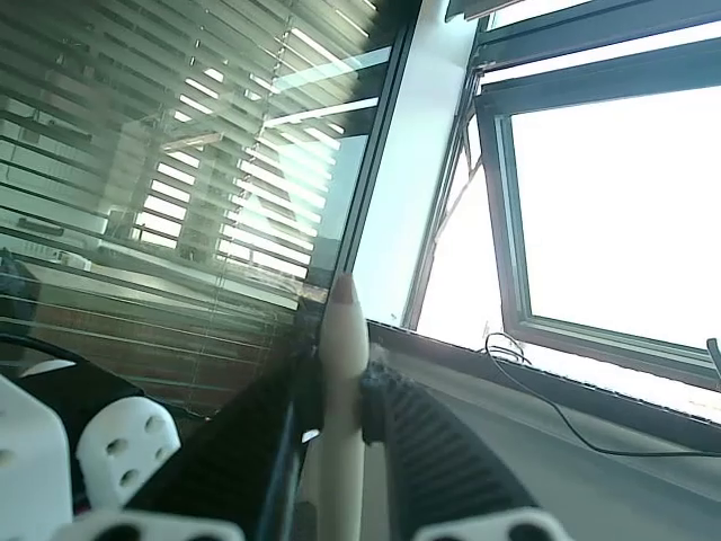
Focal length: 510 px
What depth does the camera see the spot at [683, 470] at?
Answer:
Roughly 38.1 centimetres.
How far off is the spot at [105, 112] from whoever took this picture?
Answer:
The camera is 60.0 centimetres from the spot at [105, 112].
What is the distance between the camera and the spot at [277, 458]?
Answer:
Close to 9.0 centimetres.
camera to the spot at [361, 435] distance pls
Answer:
12.5 centimetres.
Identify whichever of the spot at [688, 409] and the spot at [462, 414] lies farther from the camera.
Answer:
Farther: the spot at [462, 414]
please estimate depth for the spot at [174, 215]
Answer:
Its depth is about 66.3 centimetres.
